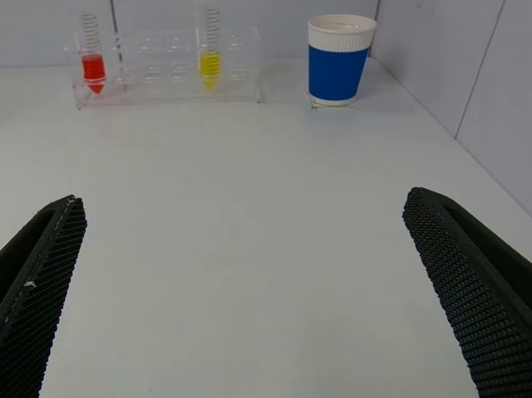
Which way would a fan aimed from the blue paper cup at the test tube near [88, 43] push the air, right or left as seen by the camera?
Left
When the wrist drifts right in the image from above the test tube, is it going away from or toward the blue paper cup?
Toward
